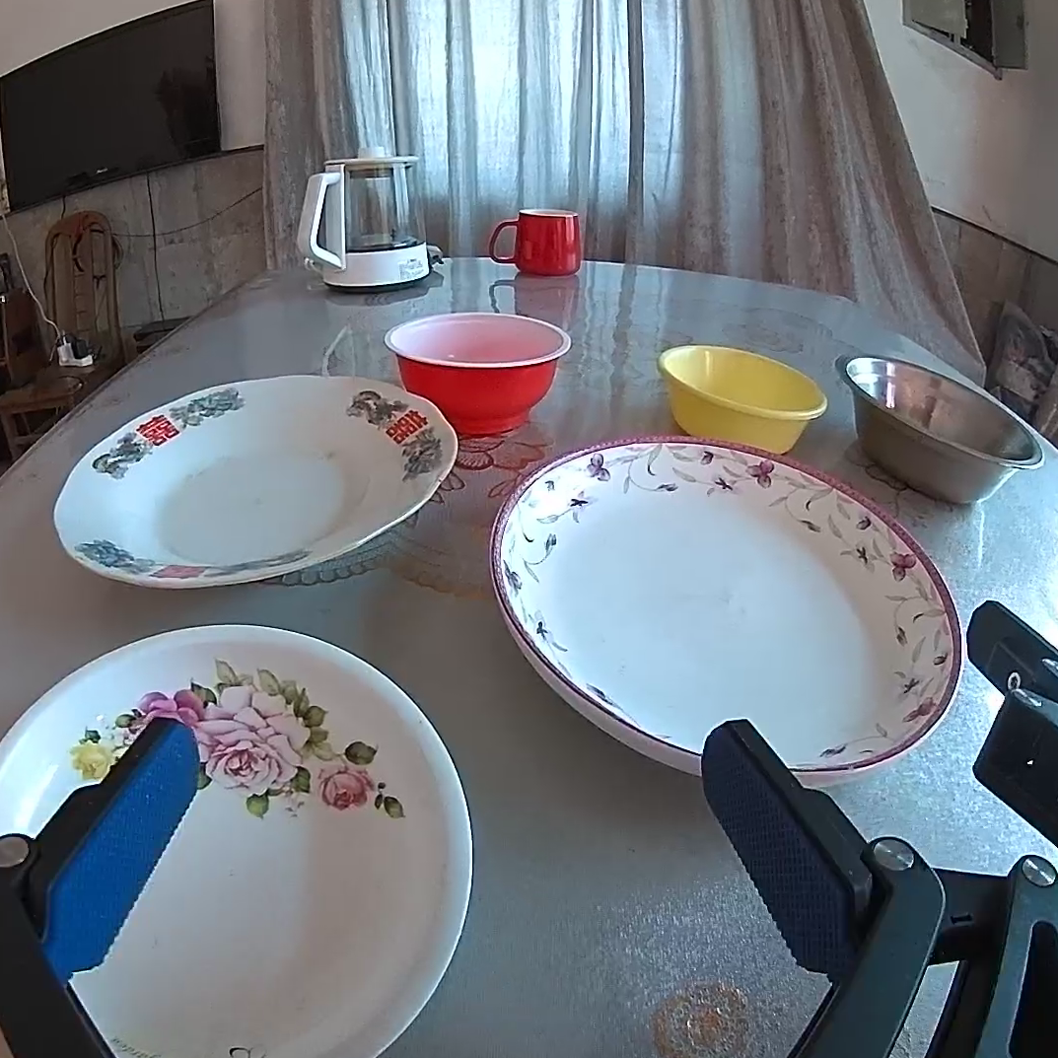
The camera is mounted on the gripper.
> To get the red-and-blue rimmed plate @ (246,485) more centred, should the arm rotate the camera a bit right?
no
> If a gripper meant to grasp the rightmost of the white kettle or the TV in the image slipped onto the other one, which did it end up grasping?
the TV
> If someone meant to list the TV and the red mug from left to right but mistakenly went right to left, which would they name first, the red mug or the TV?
the red mug
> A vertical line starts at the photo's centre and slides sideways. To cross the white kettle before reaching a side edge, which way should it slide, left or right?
left
